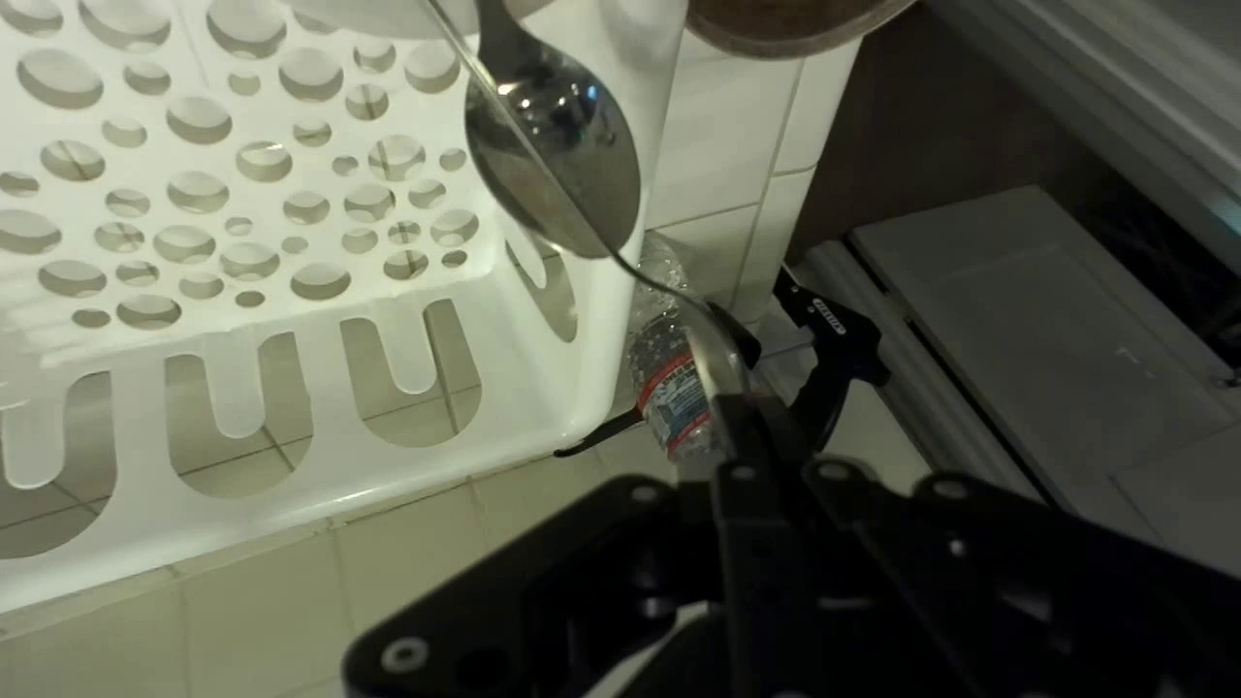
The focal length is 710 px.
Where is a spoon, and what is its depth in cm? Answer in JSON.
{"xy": [549, 139], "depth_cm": 16.6}
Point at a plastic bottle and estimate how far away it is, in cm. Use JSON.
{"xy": [674, 405], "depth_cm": 38.0}
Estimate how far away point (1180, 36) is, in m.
1.232
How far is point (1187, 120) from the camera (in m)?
1.168
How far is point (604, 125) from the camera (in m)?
0.170
